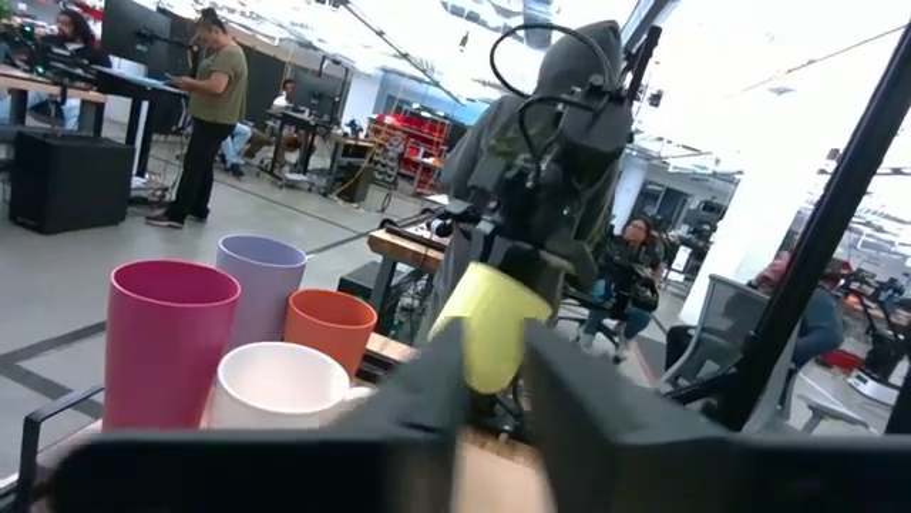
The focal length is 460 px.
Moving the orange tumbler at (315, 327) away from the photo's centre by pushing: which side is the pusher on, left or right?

right

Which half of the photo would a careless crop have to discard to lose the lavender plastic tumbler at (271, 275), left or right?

left

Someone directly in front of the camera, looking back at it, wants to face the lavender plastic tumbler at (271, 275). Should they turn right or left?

right

